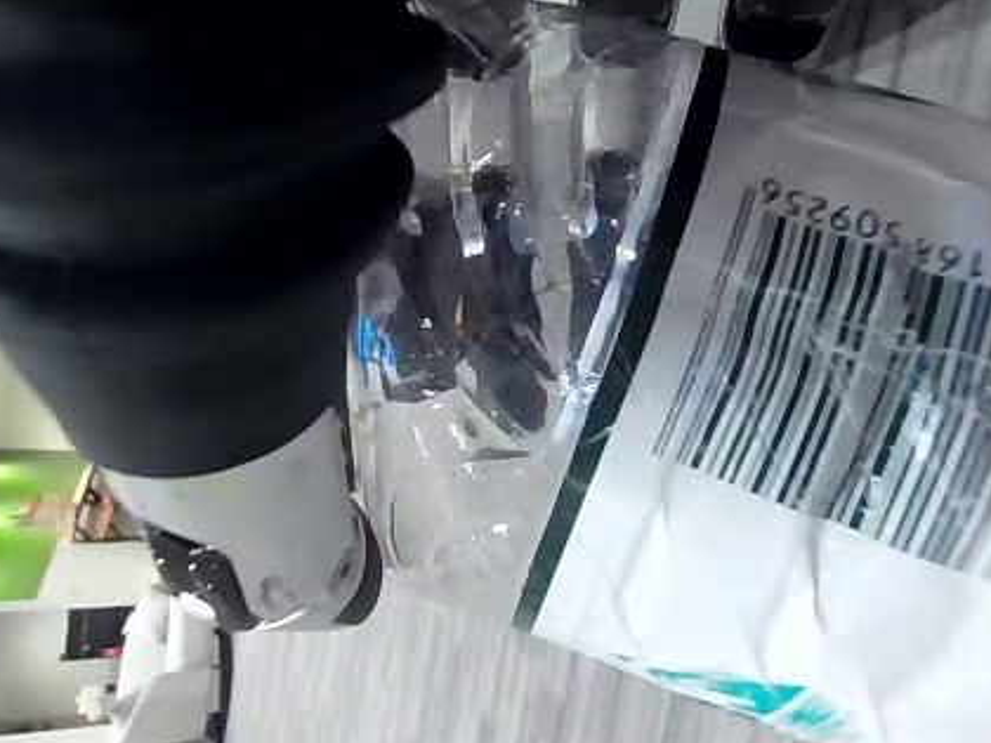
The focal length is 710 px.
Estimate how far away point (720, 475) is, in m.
0.078
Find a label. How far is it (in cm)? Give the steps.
Pixel: (845, 520)
Edge pixels: (774, 724), (983, 128)
Apparent size = sqrt((983 - 774)^2 + (724 - 128)^2) = 632 px
True size ≈ 7.4 cm
Distance = focal length * true size / apparent size = 710 * 7.4 / 632 = 8.3 cm
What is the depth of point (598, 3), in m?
0.092
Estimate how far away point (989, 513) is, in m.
0.072
